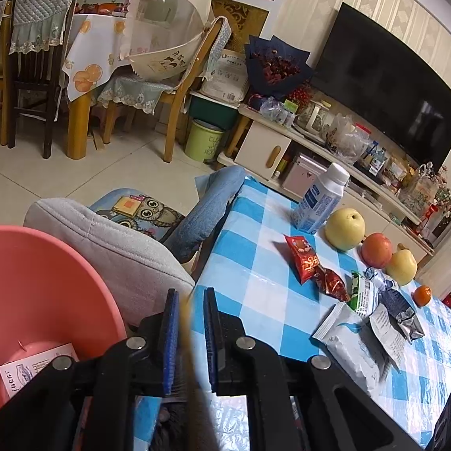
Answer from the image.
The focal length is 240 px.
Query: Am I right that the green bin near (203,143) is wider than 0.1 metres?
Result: yep
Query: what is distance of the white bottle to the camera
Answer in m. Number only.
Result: 0.361
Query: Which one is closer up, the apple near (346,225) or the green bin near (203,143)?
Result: apple
